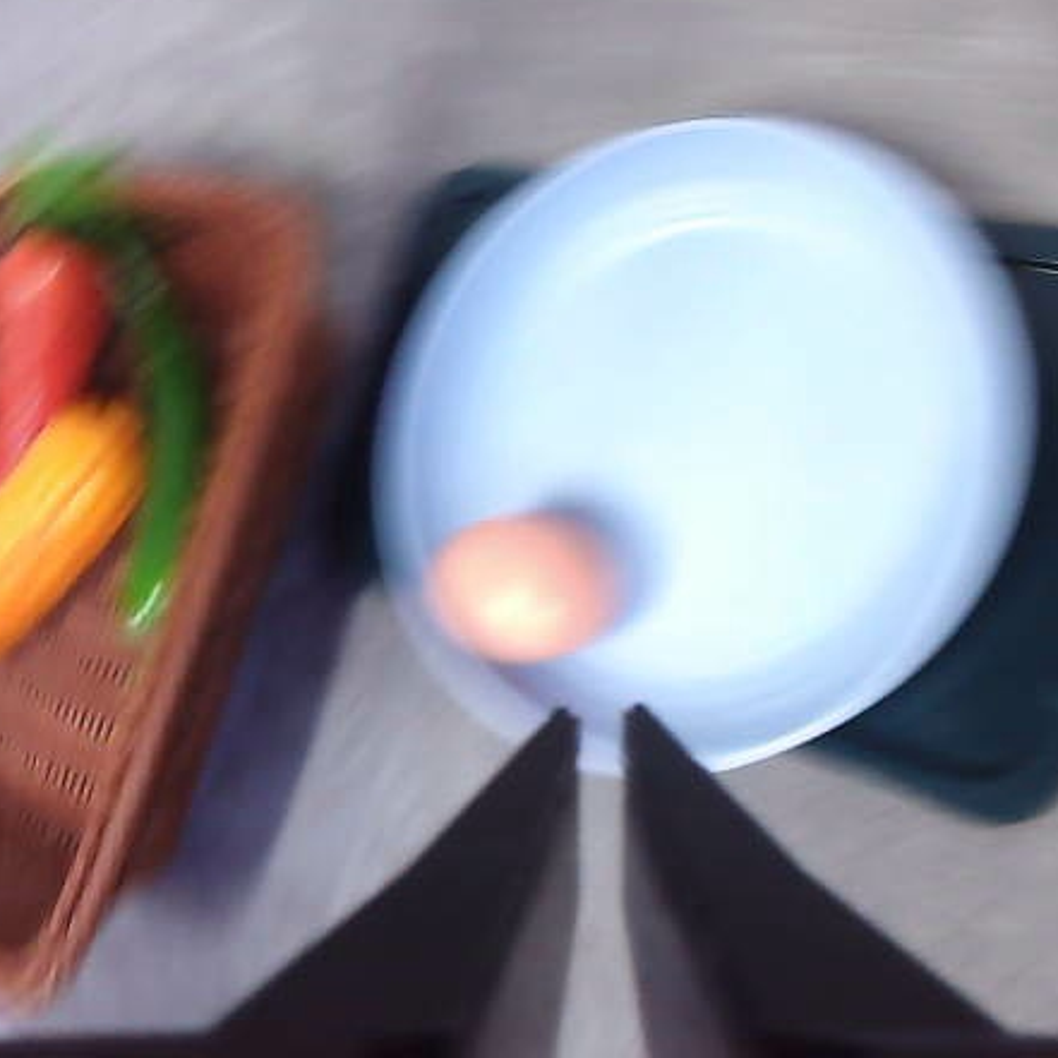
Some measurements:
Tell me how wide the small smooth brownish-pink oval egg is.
5.9 cm.

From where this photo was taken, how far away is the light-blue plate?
34.2 cm.

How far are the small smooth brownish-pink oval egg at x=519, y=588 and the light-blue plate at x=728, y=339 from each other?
10.3 cm.

